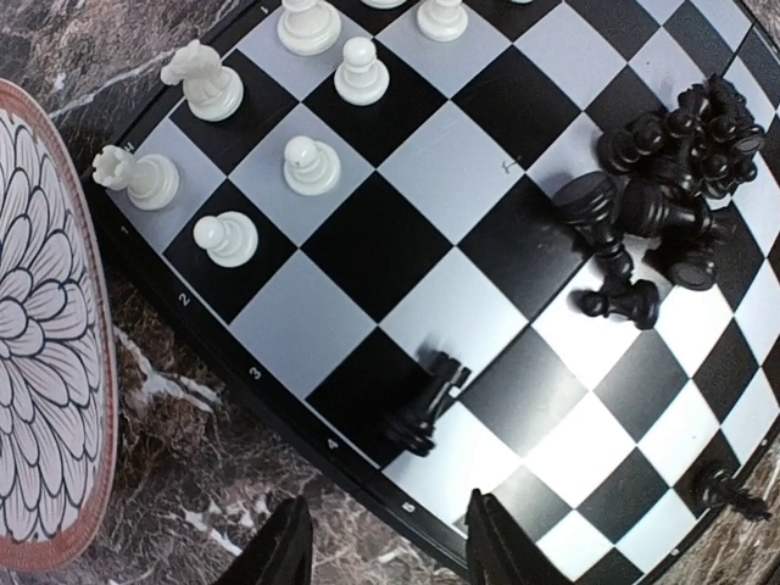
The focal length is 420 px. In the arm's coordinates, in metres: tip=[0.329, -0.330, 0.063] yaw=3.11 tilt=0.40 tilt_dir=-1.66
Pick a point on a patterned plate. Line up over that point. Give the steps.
Patterned plate: at (49, 305)
Spot straight below the gripper: (386, 466)
Error right in the image: about -0.128 m
Error up in the image: about 0.052 m
Image right, in the arm's axes = (cos(yaw), sin(yaw)) = (cos(3.11), sin(3.11)) = (-1.000, 0.032)
Image up, in the arm's axes = (-sin(yaw), cos(yaw)) = (-0.032, -1.000)
Move = error right * image right + error up * image up = -0.128 * (-1.000, 0.032) + 0.052 * (-0.032, -1.000) = (0.126, -0.056) m
Goal = tip + move = (0.329, -0.330) + (0.126, -0.056) = (0.455, -0.386) m
Length of the move = sqrt(0.126^2 + (-0.056)^2) = 0.138 m
Lined up before moving (within 0.02 m)? 0.138 >= 0.02, so no
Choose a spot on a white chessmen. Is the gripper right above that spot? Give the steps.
White chessmen: at (312, 165)
Spot straight below the gripper: (386, 466)
Error right in the image: about -0.019 m
Error up in the image: about 0.087 m
Image right, in the arm's axes = (cos(yaw), sin(yaw)) = (cos(3.11), sin(3.11)) = (-1.000, 0.032)
Image up, in the arm's axes = (-sin(yaw), cos(yaw)) = (-0.032, -1.000)
Move = error right * image right + error up * image up = -0.019 * (-1.000, 0.032) + 0.087 * (-0.032, -1.000) = (0.016, -0.088) m
Goal = tip + move = (0.329, -0.330) + (0.016, -0.088) = (0.345, -0.418) m
Length of the move = sqrt(0.016^2 + (-0.088)^2) = 0.089 m
Lined up (within 0.02 m)? 0.089 >= 0.02, so no
